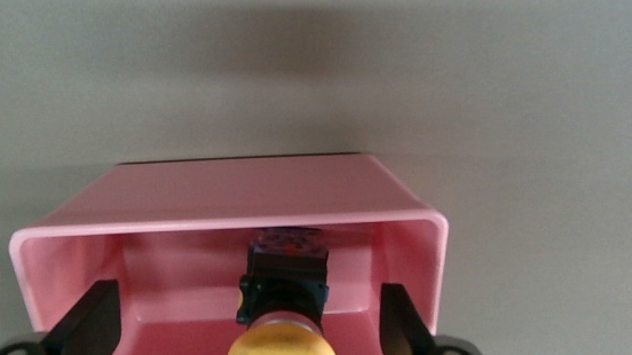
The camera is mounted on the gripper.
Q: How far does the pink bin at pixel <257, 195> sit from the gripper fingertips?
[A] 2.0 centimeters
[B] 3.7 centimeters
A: B
